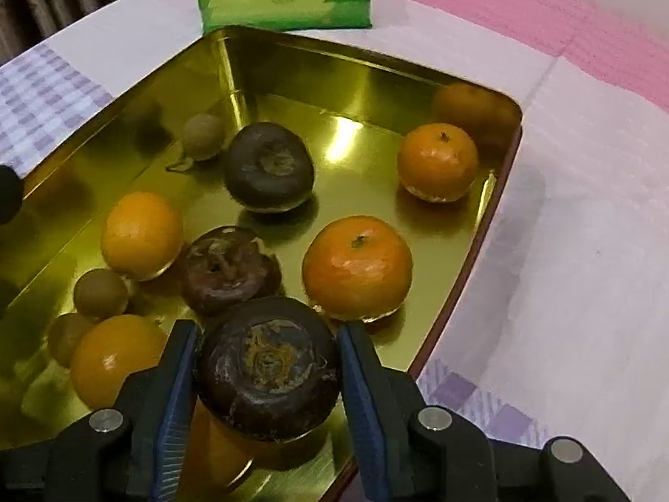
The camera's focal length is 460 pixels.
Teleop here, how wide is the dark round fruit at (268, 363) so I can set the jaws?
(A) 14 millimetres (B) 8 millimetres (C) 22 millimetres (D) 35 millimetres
D
